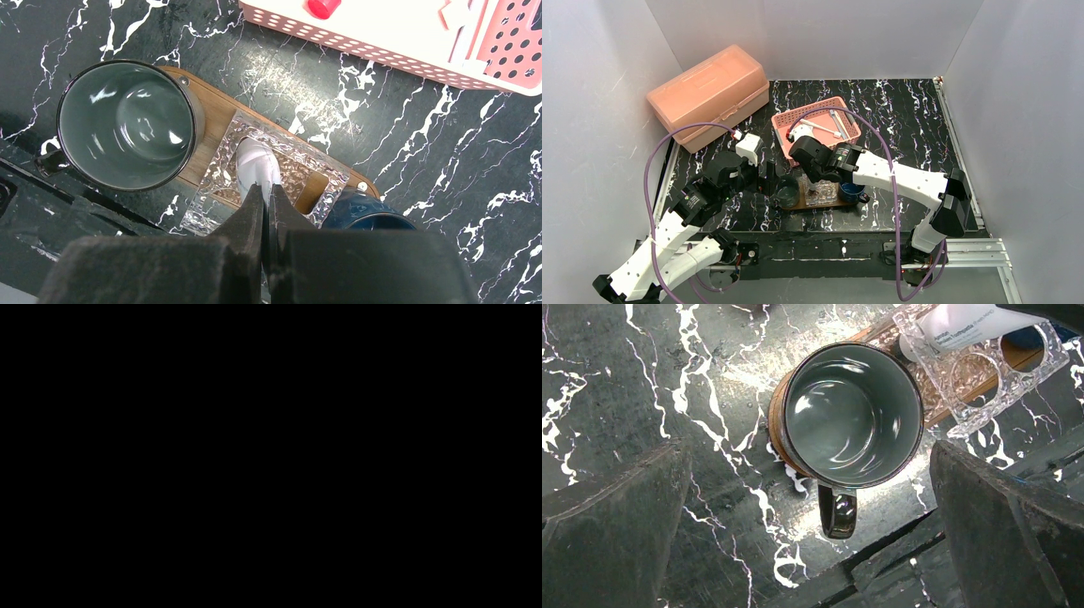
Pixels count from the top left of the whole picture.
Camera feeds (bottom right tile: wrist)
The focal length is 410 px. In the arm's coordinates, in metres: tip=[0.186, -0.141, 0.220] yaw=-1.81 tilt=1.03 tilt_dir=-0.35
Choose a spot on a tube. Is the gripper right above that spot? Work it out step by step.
Tube: pixel (969, 317)
Where the gripper would land: (783, 453)
Gap right in the image: about 0.101 m
Gap up in the image: about 0.077 m
Image right, in the arm's axes = (cos(yaw), sin(yaw)) = (cos(-1.81), sin(-1.81)) = (-0.237, -0.972)
Image up, in the arm's axes = (-sin(yaw), cos(yaw)) = (0.972, -0.237)
Move = gap right * image right + gap up * image up = 0.101 * (-0.237, -0.972) + 0.077 * (0.972, -0.237) = (0.051, -0.116) m
Goal = tip + move = (0.186, -0.141) + (0.051, -0.116) = (0.237, -0.257) m
Distance to move = sqrt(0.051^2 + (-0.116)^2) = 0.127 m
Lined up (within 0.02 m)? 0.127 >= 0.02, so no
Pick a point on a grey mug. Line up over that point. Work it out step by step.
Grey mug: pixel (852, 414)
Where the gripper would land: (783, 453)
Gap right in the image: about 0.062 m
Gap up in the image: about 0.033 m
Image right, in the arm's axes = (cos(yaw), sin(yaw)) = (cos(-1.81), sin(-1.81)) = (-0.237, -0.972)
Image up, in the arm's axes = (-sin(yaw), cos(yaw)) = (0.972, -0.237)
Move = gap right * image right + gap up * image up = 0.062 * (-0.237, -0.972) + 0.033 * (0.972, -0.237) = (0.017, -0.068) m
Goal = tip + move = (0.186, -0.141) + (0.017, -0.068) = (0.203, -0.209) m
Distance to move = sqrt(0.017^2 + (-0.068)^2) = 0.070 m
Lined up before the move (within 0.02 m)? 0.070 >= 0.02, so no
